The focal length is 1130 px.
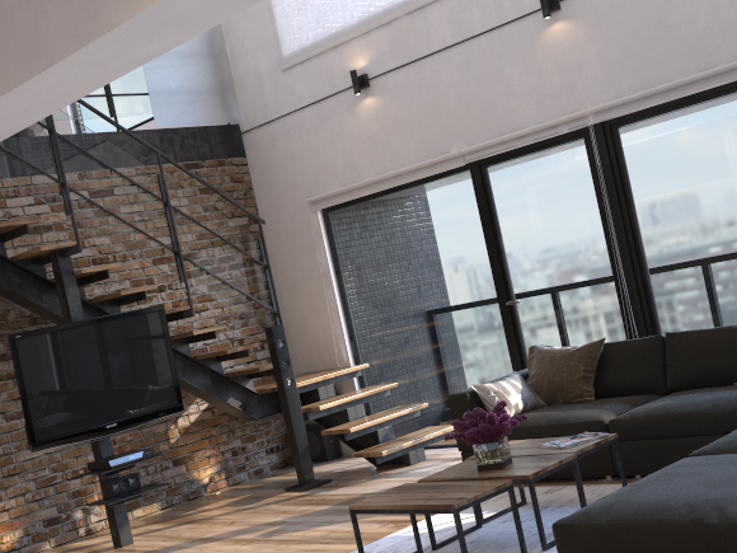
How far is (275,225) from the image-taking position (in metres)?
9.58

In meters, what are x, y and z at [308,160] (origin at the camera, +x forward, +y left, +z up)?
(9.21, 0.49, 0.94)

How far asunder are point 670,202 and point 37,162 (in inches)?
158

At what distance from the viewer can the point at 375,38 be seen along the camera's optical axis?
8568mm

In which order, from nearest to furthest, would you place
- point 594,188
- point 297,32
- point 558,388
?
point 558,388 → point 594,188 → point 297,32

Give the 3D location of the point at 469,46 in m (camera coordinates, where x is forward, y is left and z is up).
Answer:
(8.01, -0.69, 1.60)

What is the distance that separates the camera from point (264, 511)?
24.7ft

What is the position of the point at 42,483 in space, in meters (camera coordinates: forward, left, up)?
(7.78, 2.31, -1.47)

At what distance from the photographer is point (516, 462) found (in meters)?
5.44

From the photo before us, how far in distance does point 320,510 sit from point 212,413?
2096mm

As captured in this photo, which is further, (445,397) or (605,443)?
(445,397)

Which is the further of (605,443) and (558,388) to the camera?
(558,388)

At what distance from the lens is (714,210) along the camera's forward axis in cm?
708

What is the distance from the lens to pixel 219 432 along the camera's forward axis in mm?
8988

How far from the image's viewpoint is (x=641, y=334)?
293 inches

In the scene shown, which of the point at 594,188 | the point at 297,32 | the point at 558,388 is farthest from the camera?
the point at 297,32

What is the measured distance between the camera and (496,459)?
535 cm

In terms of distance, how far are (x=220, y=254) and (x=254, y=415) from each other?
4.57 feet

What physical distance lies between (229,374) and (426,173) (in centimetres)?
210

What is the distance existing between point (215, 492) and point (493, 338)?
252 cm

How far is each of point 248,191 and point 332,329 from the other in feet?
4.68

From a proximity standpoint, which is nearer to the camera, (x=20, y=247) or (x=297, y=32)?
(x=20, y=247)

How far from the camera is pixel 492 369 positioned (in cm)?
834
